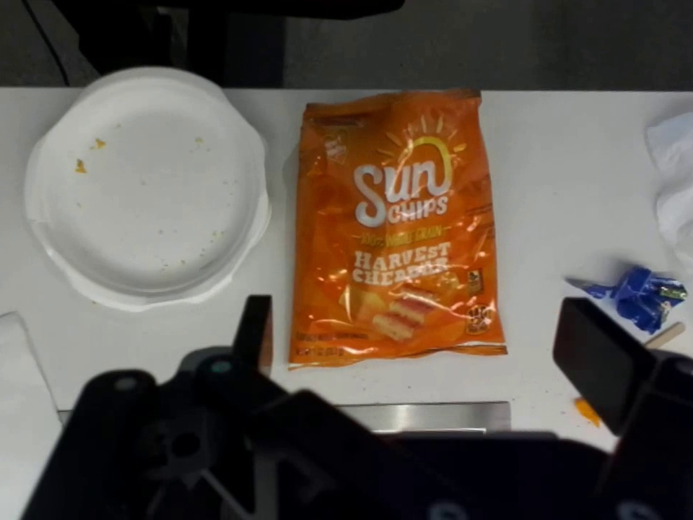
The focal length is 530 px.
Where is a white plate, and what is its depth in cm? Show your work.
Position in the image: (146, 188)
Edges: (60, 269), (240, 114)
Size in the image = √((240 − 60)² + (269 − 114)²) = 238 px
Actual size ≈ 14.2 cm
Distance = focal length × actual size ÷ size in the image = 530 × 14.2 ÷ 238 = 31.6 cm
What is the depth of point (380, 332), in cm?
30.6
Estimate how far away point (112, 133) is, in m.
0.33
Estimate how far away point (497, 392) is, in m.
0.33
